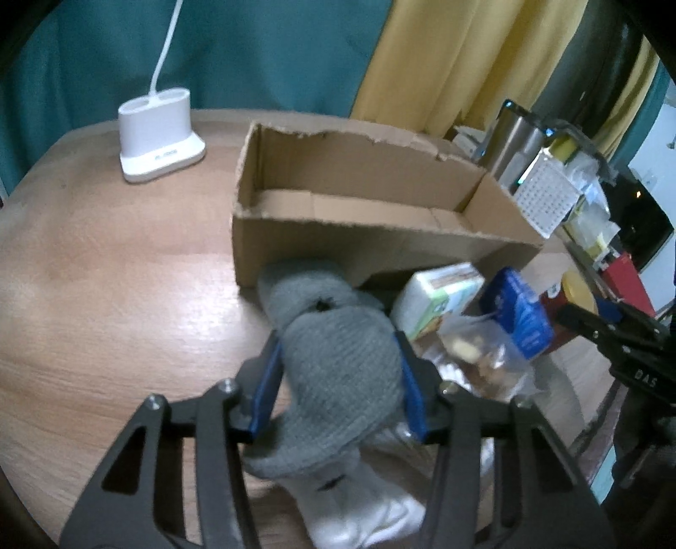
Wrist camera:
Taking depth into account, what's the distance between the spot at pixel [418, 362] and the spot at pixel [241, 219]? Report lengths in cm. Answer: About 9.8 cm
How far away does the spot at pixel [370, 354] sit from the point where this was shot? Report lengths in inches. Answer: About 3.5 in
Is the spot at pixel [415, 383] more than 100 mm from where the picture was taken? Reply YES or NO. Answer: NO
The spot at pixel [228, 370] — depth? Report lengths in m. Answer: About 0.131 m
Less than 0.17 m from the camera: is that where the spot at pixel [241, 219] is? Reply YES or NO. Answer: YES
